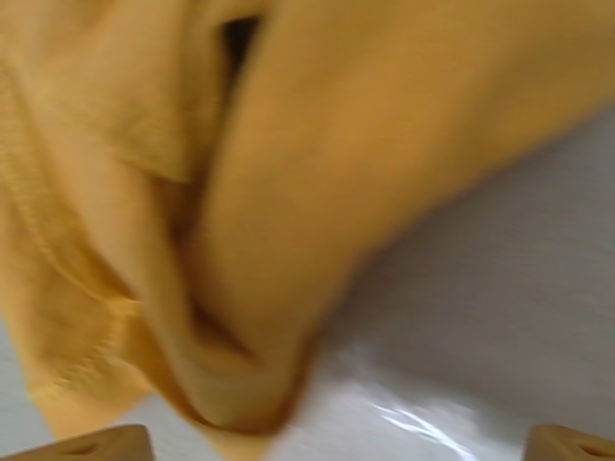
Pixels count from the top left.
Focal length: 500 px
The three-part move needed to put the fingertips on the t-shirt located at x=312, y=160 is 0.5 cm left, 5.0 cm up and 2.0 cm forward.
